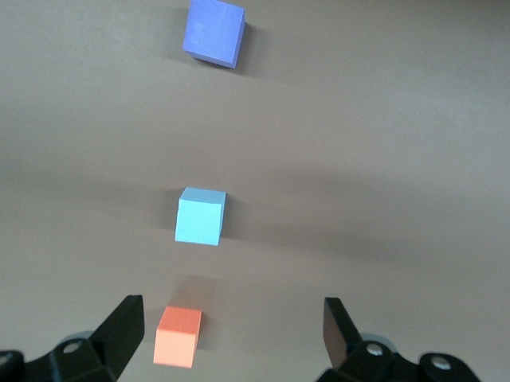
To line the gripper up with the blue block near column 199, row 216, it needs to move 2.5 inches left.
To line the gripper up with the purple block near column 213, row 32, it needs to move 1.4 inches left.
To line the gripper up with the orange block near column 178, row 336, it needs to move 4.2 inches left.
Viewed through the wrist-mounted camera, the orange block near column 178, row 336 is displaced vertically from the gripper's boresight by 7.7 inches down.
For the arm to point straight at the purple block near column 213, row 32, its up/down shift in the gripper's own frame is 8.7 inches up.
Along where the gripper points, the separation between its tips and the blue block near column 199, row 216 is 9.7 inches.
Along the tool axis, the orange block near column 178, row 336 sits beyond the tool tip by 11.2 inches.
